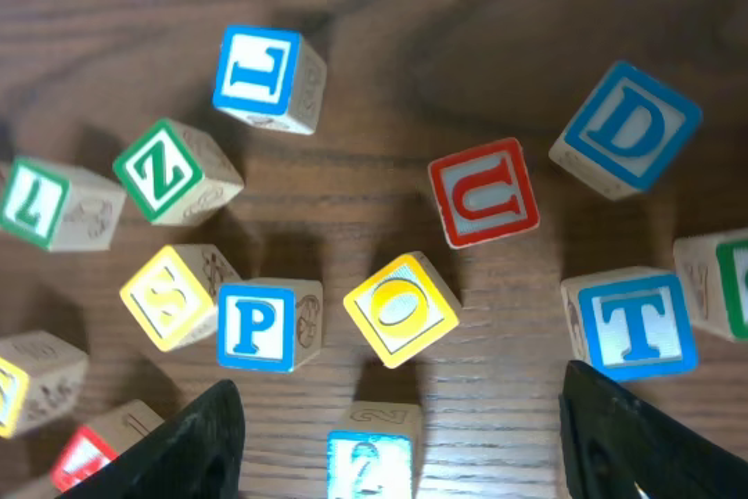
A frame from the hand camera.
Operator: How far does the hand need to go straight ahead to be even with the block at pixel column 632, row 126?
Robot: 6.8 centimetres.
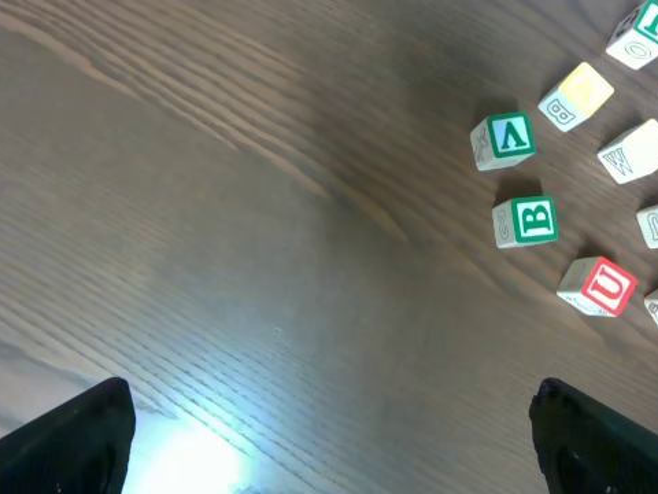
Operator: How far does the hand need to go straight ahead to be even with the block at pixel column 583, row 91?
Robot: 25.4 centimetres.
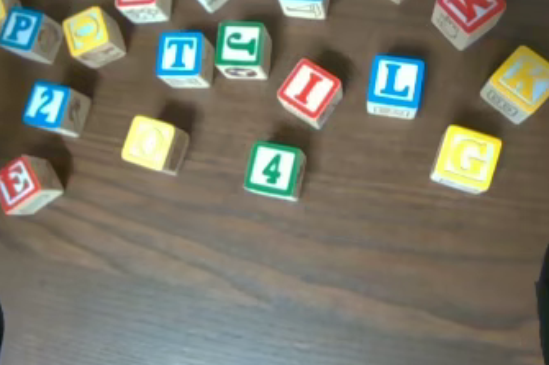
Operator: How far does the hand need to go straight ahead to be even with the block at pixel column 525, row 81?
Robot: 21.0 centimetres.
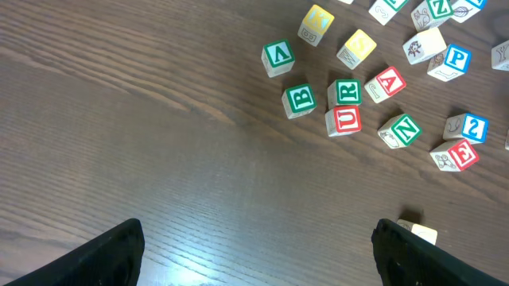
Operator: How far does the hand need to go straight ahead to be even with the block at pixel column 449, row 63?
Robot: 25.5 centimetres.
